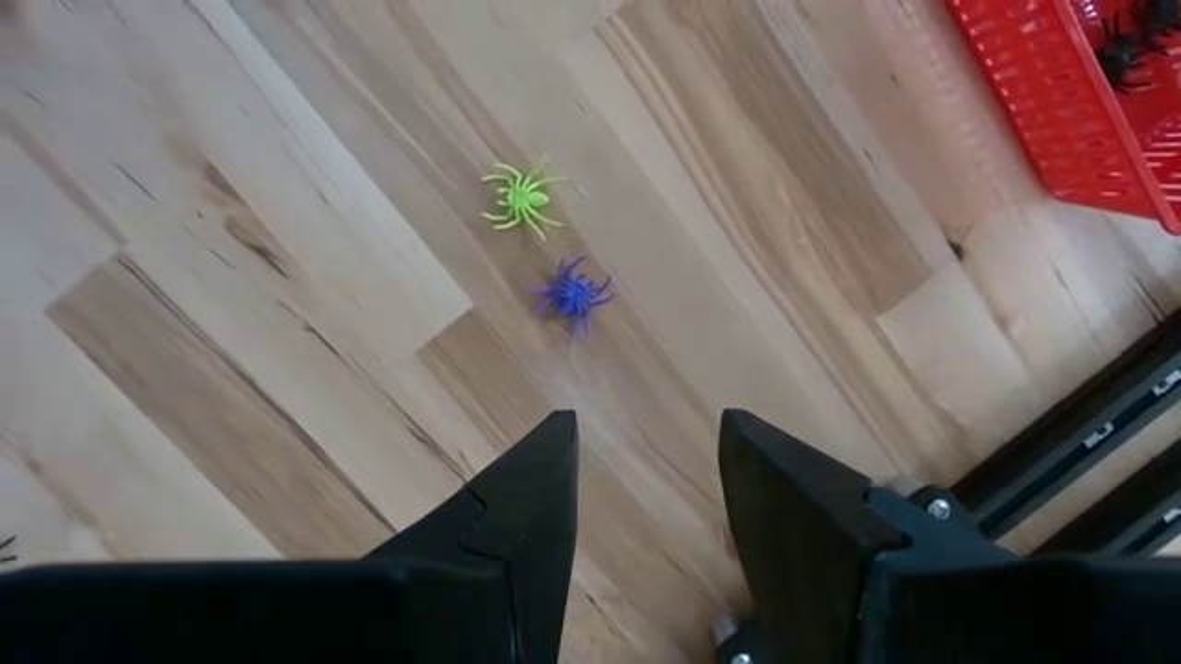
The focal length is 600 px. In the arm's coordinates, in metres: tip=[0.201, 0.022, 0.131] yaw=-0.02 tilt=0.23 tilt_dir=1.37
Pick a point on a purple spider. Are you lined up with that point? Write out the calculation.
Purple spider: pixel (572, 296)
Going straight down, the gripper lands at: (611, 332)
Error right in the picture ≈ -0.016 m
Error up in the picture ≈ 0.016 m
Picture right, in the arm's axes = (cos(yaw), sin(yaw)) = (cos(-0.02), sin(-0.02)) = (1.000, -0.020)
Picture up, in the arm's axes = (-sin(yaw), cos(yaw)) = (0.020, 1.000)
Move = error right × picture right + error up × picture up = -0.016 × (1.000, -0.020) + 0.016 × (0.020, 1.000) = (-0.016, 0.016) m
New position = tip + move = (0.201, 0.022) + (-0.016, 0.016) = (0.185, 0.038) m
Length of the move = √((-0.016)² + 0.016²) = 0.023 m
Lined up (within 0.02 m)? 0.023 ≥ 0.02, so no
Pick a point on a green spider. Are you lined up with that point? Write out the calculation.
Green spider: pixel (523, 203)
Going straight down, the gripper lands at: (611, 332)
Error right in the picture ≈ -0.037 m
Error up in the picture ≈ 0.053 m
Picture right, in the arm's axes = (cos(yaw), sin(yaw)) = (cos(-0.02), sin(-0.02)) = (1.000, -0.020)
Picture up, in the arm's axes = (-sin(yaw), cos(yaw)) = (0.020, 1.000)
Move = error right × picture right + error up × picture up = -0.037 × (1.000, -0.020) + 0.053 × (0.020, 1.000) = (-0.036, 0.054) m
New position = tip + move = (0.201, 0.022) + (-0.036, 0.054) = (0.165, 0.076) m
Length of the move = √((-0.036)² + 0.054²) = 0.065 m
Lined up (within 0.02 m)? 0.065 ≥ 0.02, so no
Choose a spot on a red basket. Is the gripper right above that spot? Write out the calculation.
Red basket: pixel (1100, 137)
Going straight down, the gripper lands at: (611, 332)
Error right in the picture ≈ 0.174 m
Error up in the picture ≈ 0.075 m
Picture right, in the arm's axes = (cos(yaw), sin(yaw)) = (cos(-0.02), sin(-0.02)) = (1.000, -0.020)
Picture up, in the arm's axes = (-sin(yaw), cos(yaw)) = (0.020, 1.000)
Move = error right × picture right + error up × picture up = 0.174 × (1.000, -0.020) + 0.075 × (0.020, 1.000) = (0.175, 0.072) m
New position = tip + move = (0.201, 0.022) + (0.175, 0.072) = (0.376, 0.094) m
Length of the move = √(0.175² + 0.072²) = 0.189 m
Lined up (within 0.02 m)? 0.189 ≥ 0.02, so no
